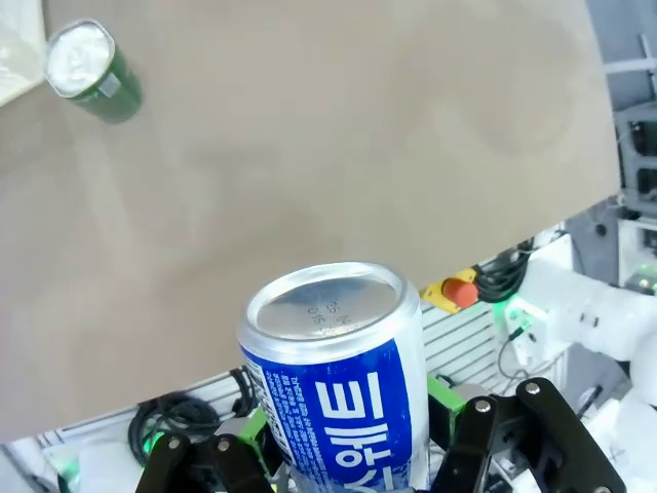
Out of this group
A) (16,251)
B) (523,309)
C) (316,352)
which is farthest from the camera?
(523,309)

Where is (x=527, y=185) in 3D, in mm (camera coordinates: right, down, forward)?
(275, -93, 463)

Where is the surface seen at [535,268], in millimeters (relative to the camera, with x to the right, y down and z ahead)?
(382, 30, 618)

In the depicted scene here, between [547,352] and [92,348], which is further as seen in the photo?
[547,352]

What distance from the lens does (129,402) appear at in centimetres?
34.9

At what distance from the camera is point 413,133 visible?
395 mm

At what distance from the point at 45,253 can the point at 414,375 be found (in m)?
0.370

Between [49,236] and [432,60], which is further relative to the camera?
[432,60]

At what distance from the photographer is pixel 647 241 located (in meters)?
2.094

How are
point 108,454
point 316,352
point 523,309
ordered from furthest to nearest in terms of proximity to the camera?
point 523,309, point 108,454, point 316,352

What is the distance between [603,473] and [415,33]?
43.8cm

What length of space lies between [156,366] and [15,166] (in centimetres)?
25.7

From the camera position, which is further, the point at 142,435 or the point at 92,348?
the point at 142,435

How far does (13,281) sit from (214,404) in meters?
0.336

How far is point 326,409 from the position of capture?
0.088m

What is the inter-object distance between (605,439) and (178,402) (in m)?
1.134

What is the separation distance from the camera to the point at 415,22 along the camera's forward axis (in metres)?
0.369

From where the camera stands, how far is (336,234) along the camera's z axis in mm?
389

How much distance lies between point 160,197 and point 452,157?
0.325 m

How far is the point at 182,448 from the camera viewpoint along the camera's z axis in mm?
92

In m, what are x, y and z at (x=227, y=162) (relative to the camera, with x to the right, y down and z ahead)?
(-0.098, -0.086, 0.341)

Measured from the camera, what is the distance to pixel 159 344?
351mm

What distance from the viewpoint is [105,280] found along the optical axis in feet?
1.056
